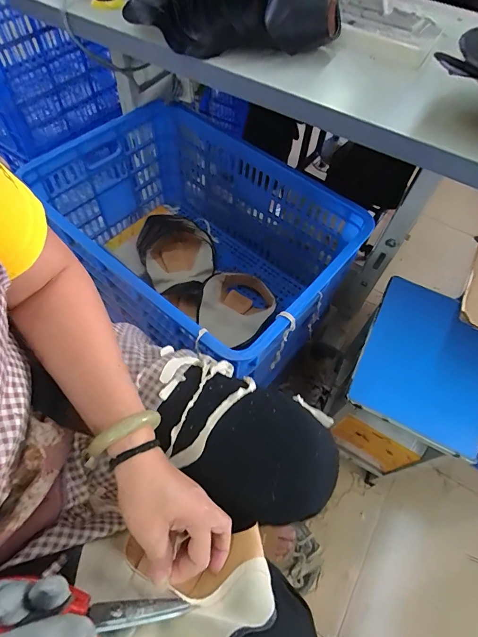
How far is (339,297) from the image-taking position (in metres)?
1.029

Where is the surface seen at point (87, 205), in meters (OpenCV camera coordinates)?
(-0.357, -0.265, 0.841)

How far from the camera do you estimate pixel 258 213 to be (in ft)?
2.879

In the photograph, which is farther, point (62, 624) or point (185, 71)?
point (185, 71)

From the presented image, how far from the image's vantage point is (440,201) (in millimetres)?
1310

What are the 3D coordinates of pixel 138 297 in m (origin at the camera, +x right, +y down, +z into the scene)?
(-0.181, -0.038, 0.640)

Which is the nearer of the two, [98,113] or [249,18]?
[249,18]

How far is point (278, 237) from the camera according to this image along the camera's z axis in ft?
2.926

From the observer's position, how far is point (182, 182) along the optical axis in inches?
39.46

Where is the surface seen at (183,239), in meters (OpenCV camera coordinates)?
(-0.141, -0.202, 0.913)

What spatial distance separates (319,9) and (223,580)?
0.795 meters

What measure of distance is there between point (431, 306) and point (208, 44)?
0.662 metres

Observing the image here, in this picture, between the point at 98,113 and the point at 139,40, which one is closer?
the point at 139,40

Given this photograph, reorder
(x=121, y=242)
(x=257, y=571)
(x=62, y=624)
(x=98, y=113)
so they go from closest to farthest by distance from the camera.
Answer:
(x=62, y=624)
(x=257, y=571)
(x=121, y=242)
(x=98, y=113)

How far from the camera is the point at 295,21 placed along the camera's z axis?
1.844 feet

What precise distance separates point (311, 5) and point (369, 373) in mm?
777

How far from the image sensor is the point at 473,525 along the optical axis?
93.1 cm

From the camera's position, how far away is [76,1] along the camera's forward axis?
0.704 m

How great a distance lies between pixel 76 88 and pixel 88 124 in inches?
3.64

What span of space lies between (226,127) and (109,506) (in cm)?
75.2

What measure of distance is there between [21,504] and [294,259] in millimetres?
754

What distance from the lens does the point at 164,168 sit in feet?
3.209

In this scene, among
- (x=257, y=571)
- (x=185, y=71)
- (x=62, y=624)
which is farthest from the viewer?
(x=185, y=71)
